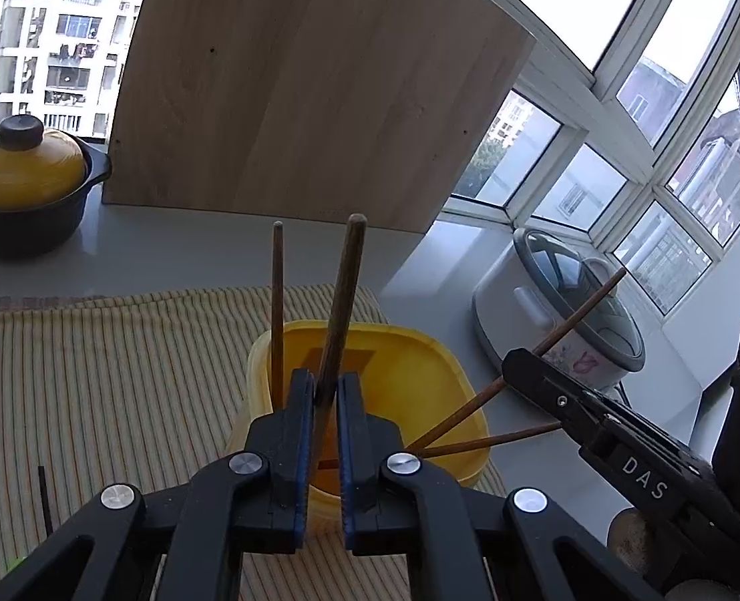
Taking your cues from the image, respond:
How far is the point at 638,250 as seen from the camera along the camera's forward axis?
147.0 cm

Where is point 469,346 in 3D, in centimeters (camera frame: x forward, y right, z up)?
(57.5, 14.3, -6.5)

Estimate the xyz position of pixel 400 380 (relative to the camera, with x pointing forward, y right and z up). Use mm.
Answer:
(301, 23, -59)

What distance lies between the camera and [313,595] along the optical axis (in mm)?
246

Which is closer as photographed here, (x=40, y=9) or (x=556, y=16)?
(x=40, y=9)

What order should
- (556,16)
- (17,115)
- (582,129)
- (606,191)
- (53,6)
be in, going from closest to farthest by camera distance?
(17,115) → (53,6) → (556,16) → (582,129) → (606,191)

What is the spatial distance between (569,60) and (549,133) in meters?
0.215

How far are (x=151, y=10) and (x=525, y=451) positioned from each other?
0.654m

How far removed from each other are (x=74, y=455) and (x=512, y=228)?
107.7 centimetres

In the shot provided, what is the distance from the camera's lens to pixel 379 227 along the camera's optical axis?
685 mm

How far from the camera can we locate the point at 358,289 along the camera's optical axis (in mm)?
525

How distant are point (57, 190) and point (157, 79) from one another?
159 millimetres

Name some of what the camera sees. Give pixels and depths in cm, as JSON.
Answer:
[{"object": "yellow tub", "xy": [446, 385], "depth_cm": 28.0}, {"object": "cloth", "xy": [22, 392], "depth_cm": 22.5}, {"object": "brown wooden chopstick", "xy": [340, 306], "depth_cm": 11.3}]

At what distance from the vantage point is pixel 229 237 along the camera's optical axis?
0.483 meters

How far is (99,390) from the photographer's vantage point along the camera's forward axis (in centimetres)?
26.8

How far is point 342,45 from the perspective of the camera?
0.417 metres

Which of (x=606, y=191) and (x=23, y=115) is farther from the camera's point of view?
(x=606, y=191)

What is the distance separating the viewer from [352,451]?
0.084m
